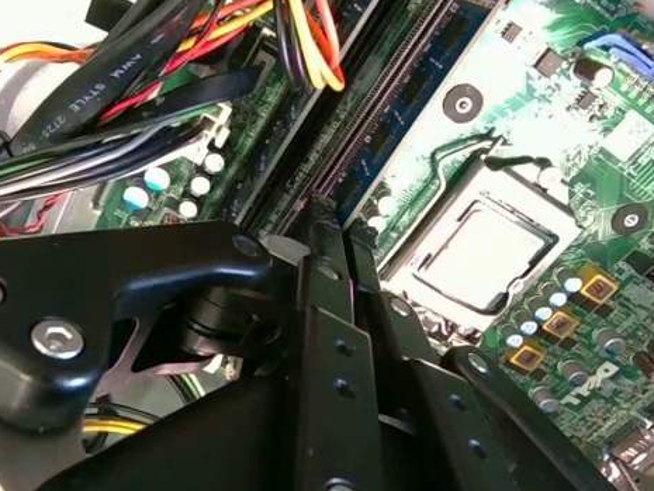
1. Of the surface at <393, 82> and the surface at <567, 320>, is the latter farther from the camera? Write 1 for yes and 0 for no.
1
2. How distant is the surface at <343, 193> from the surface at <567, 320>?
approximately 97 mm
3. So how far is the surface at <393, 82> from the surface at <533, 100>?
approximately 44 mm
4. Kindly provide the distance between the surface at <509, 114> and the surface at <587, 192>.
approximately 40 mm
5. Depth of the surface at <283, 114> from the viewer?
approximately 159 mm
